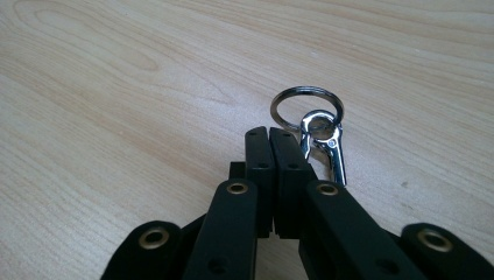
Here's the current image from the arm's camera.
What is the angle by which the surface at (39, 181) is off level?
0 degrees
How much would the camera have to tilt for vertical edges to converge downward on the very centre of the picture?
25 degrees
